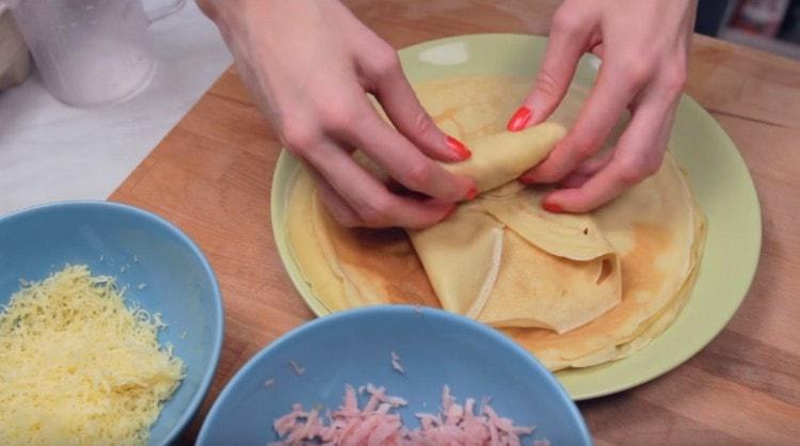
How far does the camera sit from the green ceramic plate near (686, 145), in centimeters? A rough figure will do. 72 centimeters
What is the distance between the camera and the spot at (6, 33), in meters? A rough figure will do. 0.77 meters
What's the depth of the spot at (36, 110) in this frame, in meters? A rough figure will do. 0.82 meters
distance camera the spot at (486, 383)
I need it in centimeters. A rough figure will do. 58 centimeters
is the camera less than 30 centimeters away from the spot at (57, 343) no
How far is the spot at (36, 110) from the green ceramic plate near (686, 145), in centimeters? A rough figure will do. 42 centimeters
